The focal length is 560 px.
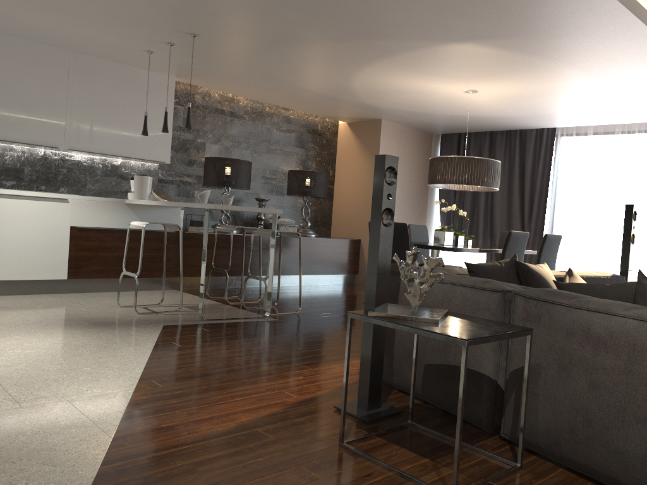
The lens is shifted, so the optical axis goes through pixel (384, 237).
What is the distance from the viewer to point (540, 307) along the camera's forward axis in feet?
7.70

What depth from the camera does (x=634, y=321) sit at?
2017 mm

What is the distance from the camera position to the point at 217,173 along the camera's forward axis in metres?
6.91

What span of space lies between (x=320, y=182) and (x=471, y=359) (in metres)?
5.65

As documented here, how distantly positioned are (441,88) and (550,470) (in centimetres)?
477

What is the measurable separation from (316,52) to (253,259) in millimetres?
2954

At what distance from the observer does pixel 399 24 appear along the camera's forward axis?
14.2 feet

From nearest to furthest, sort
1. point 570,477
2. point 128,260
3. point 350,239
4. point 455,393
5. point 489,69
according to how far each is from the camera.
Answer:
point 570,477 → point 455,393 → point 489,69 → point 128,260 → point 350,239

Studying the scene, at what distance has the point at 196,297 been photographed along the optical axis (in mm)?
6019

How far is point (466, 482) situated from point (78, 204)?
5.06 m

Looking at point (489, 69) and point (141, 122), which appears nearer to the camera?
point (489, 69)

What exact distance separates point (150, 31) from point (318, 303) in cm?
317

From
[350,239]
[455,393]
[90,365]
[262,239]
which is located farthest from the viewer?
[350,239]

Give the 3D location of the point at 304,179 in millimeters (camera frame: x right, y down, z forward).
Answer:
(-1125, -818, 7847)

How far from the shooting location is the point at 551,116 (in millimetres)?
7233

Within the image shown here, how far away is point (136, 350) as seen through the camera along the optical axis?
3.60 m

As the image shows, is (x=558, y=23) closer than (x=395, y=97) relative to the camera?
Yes

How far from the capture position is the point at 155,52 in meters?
5.63

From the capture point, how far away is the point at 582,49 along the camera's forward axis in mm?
4605

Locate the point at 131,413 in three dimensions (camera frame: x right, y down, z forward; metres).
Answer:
(-1.14, 0.79, 2.49)

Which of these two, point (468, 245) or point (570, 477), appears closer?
point (570, 477)

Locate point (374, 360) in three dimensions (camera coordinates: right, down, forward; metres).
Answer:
(-0.05, 0.61, 2.72)

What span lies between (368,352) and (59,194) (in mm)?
4291
